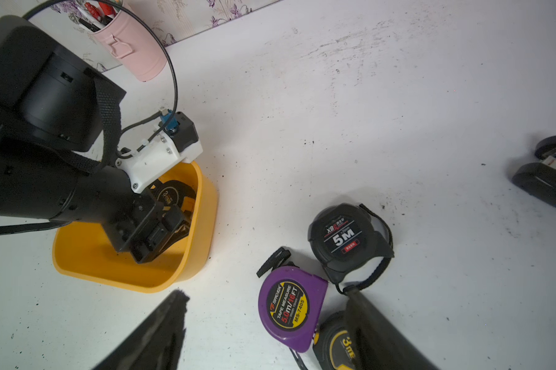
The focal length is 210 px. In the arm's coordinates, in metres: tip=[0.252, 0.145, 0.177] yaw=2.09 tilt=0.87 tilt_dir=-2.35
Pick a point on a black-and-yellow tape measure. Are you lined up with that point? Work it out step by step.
Black-and-yellow tape measure: at (335, 346)
Where the gripper would land if lowered vertically: (302, 284)
Error right in the picture: about 0.028 m
Error up in the picture: about -0.048 m
Picture right, in the arm's axes = (cos(yaw), sin(yaw)) = (cos(2.09), sin(2.09)) = (-0.496, 0.868)
Picture up, in the arm's axes = (-sin(yaw), cos(yaw)) = (-0.868, -0.496)
Move = error right * picture right + error up * picture up = 0.028 * (-0.496, 0.868) + (-0.048) * (-0.868, -0.496) = (0.028, 0.048) m
Goal = tip + move = (0.252, 0.145) + (0.028, 0.048) = (0.280, 0.193) m
Distance to move = sqrt(0.028^2 + 0.048^2) = 0.056 m
Lined up (within 0.02 m)? 0.056 >= 0.02, so no
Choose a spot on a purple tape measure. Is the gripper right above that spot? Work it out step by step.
Purple tape measure: at (287, 308)
Where the gripper would land if lowered vertically: (302, 284)
Error right in the picture: about -0.017 m
Error up in the picture: about -0.021 m
Picture right, in the arm's axes = (cos(yaw), sin(yaw)) = (cos(2.09), sin(2.09)) = (-0.496, 0.868)
Picture up, in the arm's axes = (-sin(yaw), cos(yaw)) = (-0.868, -0.496)
Move = error right * picture right + error up * picture up = -0.017 * (-0.496, 0.868) + (-0.021) * (-0.868, -0.496) = (0.027, -0.004) m
Goal = tip + move = (0.252, 0.145) + (0.027, -0.004) = (0.279, 0.141) m
Distance to move = sqrt(0.027^2 + (-0.004)^2) = 0.027 m
Lined up (within 0.02 m)? 0.027 >= 0.02, so no
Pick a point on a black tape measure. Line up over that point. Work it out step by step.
Black tape measure: at (344, 236)
Where the gripper would land if lowered vertically: (302, 284)
Error right in the picture: about 0.047 m
Error up in the picture: about 0.044 m
Picture right, in the arm's axes = (cos(yaw), sin(yaw)) = (cos(2.09), sin(2.09)) = (-0.496, 0.868)
Picture up, in the arm's axes = (-sin(yaw), cos(yaw)) = (-0.868, -0.496)
Move = error right * picture right + error up * picture up = 0.047 * (-0.496, 0.868) + 0.044 * (-0.868, -0.496) = (-0.062, 0.019) m
Goal = tip + move = (0.252, 0.145) + (-0.062, 0.019) = (0.190, 0.164) m
Distance to move = sqrt((-0.062)^2 + 0.019^2) = 0.065 m
Lined up to begin with (within 0.02 m)? 0.065 >= 0.02, so no
